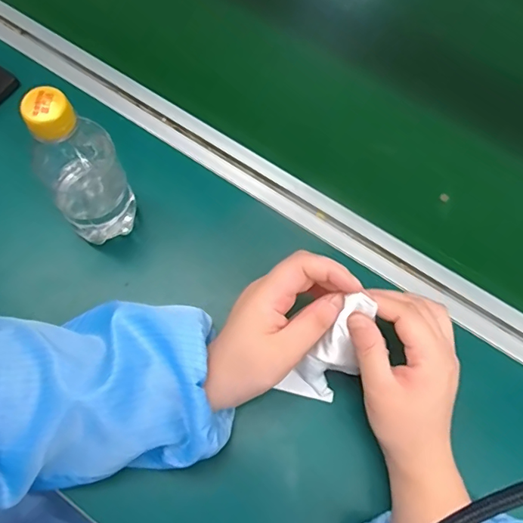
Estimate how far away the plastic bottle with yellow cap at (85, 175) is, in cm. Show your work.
Edges: (39, 86), (103, 244)
Actual size ≈ 13.2 cm
Apparent size = sqrt((103 - 39)^2 + (244 - 86)^2) = 170 px
Focal length ≈ 480 px
Depth = focal length * actual size / apparent size = 480 * 13.2 / 170 = 37.3 cm
